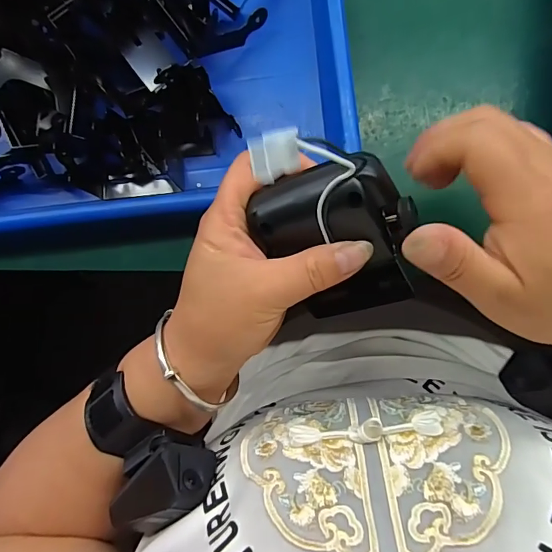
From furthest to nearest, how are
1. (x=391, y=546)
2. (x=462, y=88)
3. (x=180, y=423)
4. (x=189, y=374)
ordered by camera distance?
1. (x=462, y=88)
2. (x=180, y=423)
3. (x=189, y=374)
4. (x=391, y=546)

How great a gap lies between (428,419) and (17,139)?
30.7cm

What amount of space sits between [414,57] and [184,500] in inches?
11.92

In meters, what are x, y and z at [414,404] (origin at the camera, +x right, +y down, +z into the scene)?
(0.077, 0.071, 0.250)

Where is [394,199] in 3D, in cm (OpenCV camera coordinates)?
(5.4, -3.6, 19.8)

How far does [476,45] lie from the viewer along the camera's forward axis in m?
0.284

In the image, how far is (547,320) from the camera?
0.181m

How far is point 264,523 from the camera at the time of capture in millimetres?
200

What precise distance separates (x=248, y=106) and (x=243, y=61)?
34 millimetres

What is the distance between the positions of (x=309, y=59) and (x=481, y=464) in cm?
26.0

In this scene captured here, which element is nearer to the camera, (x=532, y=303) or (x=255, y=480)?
(x=532, y=303)

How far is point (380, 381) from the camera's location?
0.301 meters

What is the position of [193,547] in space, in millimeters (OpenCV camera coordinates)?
(-37, 120, 202)

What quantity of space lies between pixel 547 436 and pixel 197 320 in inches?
7.17

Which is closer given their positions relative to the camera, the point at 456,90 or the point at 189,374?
the point at 189,374

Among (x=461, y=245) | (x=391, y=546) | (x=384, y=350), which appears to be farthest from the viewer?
(x=384, y=350)

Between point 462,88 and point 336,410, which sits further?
point 462,88

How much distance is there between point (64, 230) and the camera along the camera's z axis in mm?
411

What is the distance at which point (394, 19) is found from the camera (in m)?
0.285

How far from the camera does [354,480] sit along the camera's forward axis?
0.218 m

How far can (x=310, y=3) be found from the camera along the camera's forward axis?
0.948ft

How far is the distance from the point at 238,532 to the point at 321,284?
4.45 inches

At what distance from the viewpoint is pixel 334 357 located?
1.133ft
